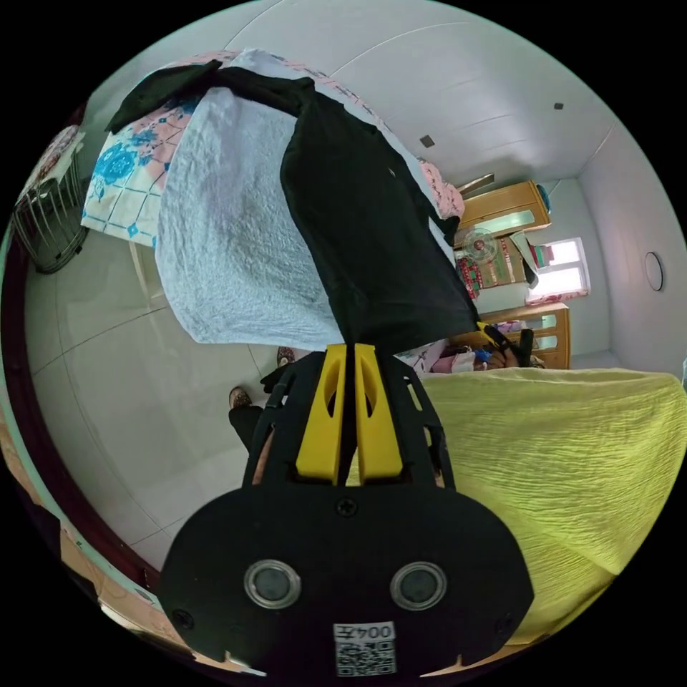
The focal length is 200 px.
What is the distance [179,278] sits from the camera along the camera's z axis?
201mm

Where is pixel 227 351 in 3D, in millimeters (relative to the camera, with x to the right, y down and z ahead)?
(-728, 9, 1106)

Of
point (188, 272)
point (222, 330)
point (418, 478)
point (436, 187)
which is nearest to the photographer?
point (418, 478)

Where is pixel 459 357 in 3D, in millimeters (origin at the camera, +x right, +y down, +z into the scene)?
(1804, 117, 2985)

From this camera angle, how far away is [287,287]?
29.0 centimetres

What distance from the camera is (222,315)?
0.281 meters

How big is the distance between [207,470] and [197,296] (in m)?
1.243

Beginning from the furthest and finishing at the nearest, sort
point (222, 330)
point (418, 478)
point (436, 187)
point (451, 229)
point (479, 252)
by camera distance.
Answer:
point (479, 252) → point (436, 187) → point (451, 229) → point (222, 330) → point (418, 478)

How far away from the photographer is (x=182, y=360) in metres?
0.902

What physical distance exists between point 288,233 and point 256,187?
0.100 m

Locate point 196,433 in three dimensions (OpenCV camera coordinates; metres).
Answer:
(-0.874, 0.481, 0.923)

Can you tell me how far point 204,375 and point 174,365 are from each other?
0.187 m

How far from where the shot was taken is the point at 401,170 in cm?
67.1

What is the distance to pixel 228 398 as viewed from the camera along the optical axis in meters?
1.090

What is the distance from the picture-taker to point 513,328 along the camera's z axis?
3.176m

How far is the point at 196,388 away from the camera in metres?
0.954

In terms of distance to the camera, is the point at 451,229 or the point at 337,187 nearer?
the point at 337,187

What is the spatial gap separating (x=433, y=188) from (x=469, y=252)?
4.800ft

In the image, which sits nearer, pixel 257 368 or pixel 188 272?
pixel 188 272

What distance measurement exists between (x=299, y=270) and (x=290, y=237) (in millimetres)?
59

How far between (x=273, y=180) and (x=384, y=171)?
0.508 meters

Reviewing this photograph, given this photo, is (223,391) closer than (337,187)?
No

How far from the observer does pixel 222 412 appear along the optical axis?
3.453ft
